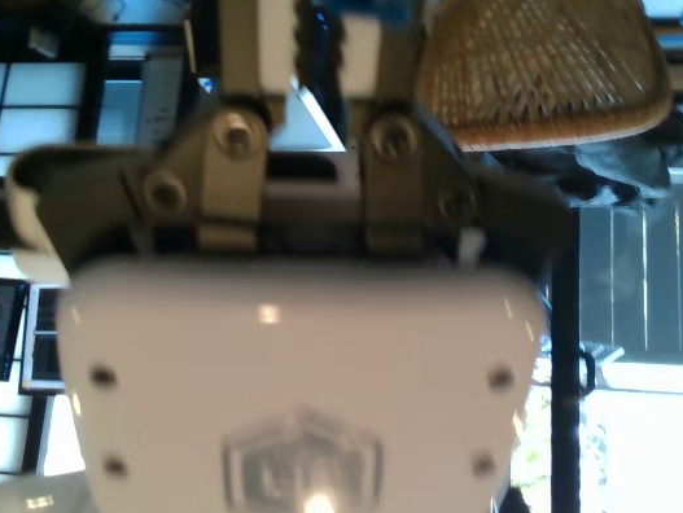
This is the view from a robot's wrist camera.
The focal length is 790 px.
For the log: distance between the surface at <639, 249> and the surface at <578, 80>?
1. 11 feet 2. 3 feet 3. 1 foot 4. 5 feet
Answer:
4
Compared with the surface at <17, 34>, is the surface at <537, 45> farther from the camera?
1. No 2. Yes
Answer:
1
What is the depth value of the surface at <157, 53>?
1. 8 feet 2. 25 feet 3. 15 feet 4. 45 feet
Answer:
1
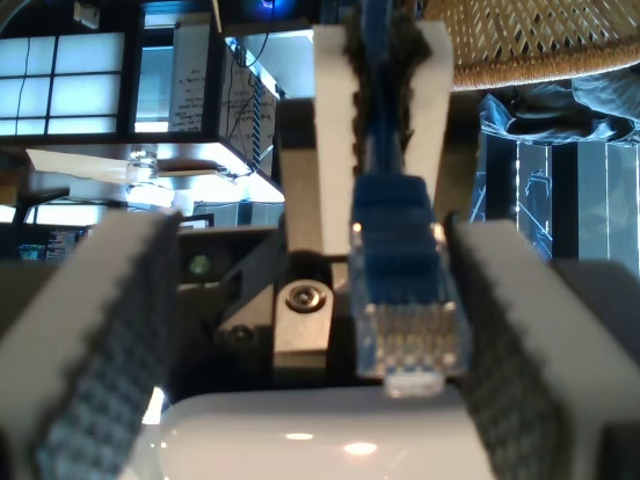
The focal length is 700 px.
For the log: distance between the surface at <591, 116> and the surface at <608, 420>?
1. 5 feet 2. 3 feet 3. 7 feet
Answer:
3
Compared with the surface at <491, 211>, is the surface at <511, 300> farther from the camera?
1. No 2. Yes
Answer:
1
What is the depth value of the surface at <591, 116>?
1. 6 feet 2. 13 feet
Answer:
1
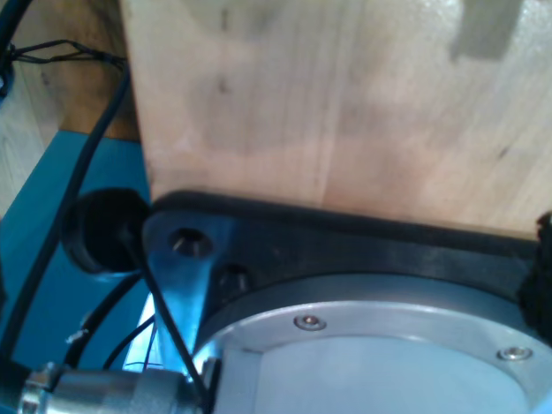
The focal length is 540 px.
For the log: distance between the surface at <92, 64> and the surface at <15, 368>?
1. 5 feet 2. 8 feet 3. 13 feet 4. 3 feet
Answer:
4
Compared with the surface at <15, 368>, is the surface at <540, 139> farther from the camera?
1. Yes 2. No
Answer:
2
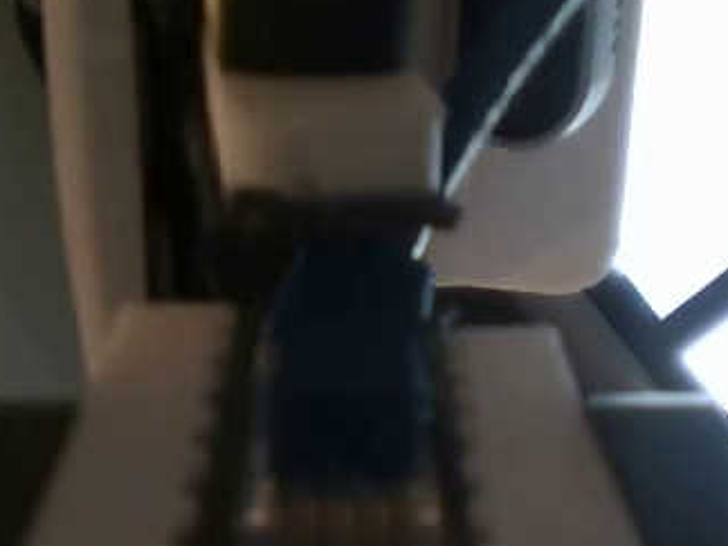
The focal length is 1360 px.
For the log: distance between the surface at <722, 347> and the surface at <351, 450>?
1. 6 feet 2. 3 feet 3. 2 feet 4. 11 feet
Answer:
4
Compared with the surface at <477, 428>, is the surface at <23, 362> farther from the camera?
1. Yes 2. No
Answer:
1
